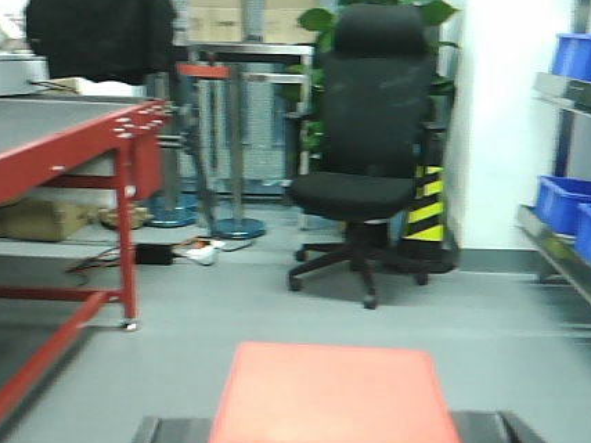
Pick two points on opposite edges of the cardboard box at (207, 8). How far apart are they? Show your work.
True size ≈ 27.7 cm
Opposite edges: (188, 8), (244, 8)
Size in the image = 244 - 188 = 56 px
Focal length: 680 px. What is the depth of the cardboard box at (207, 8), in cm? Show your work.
Distance = focal length × true size / size in the image = 680 × 27.7 / 56 = 336.4 cm
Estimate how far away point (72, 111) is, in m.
2.33
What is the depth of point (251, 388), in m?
0.10
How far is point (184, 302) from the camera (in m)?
2.78
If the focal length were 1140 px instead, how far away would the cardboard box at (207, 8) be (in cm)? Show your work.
Distance = focal length × true size / size in the image = 1140 × 27.7 / 56 = 563.9 cm
